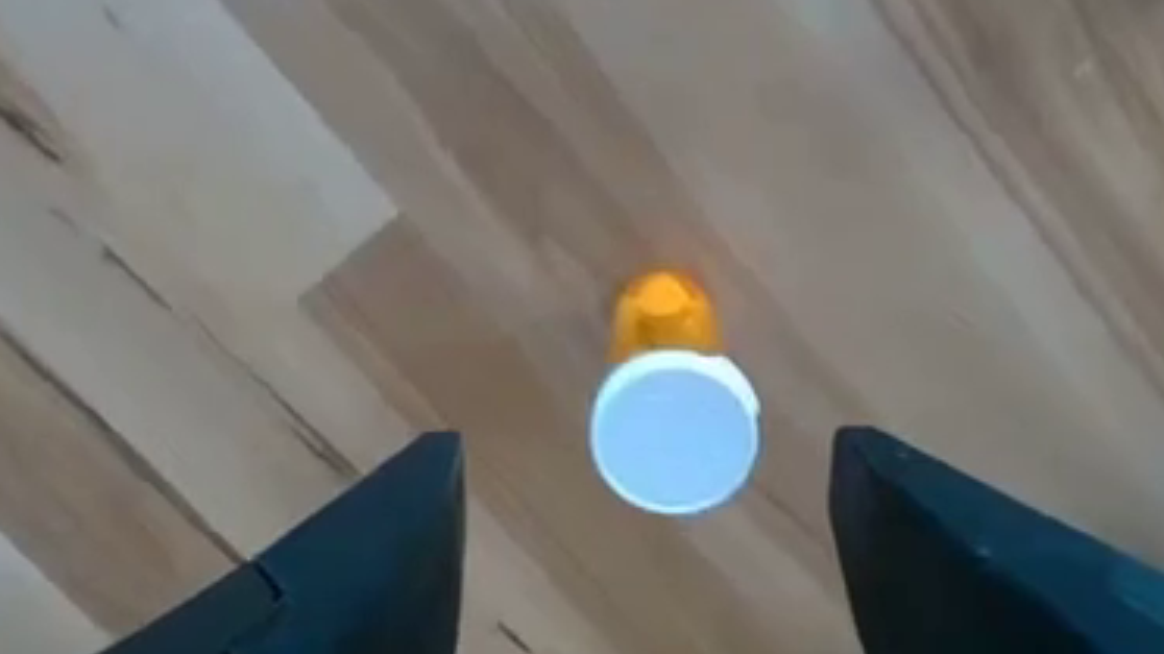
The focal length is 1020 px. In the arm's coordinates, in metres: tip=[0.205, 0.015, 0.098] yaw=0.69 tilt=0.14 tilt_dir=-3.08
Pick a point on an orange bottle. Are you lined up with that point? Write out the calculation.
Orange bottle: at (671, 402)
Going straight down, the gripper lands at: (674, 246)
Gap right in the image ≈ 0.000 m
Gap up in the image ≈ -0.011 m
Image right, in the arm's axes = (cos(yaw), sin(yaw)) = (cos(0.69), sin(0.69)) = (0.771, 0.637)
Image up, in the arm's axes = (-sin(yaw), cos(yaw)) = (-0.637, 0.771)
Move = gap right · image right + gap up · image up = 0.000 · (0.771, 0.637) + (-0.011) · (-0.637, 0.771) = (0.007, -0.008) m
New position = tip + move = (0.205, 0.015) + (0.007, -0.008) = (0.212, 0.007) m
Length of the move = √(0.007² + (-0.008)²) = 0.011 m
Lined up (within 0.02 m)? 0.011 < 0.02, so yes
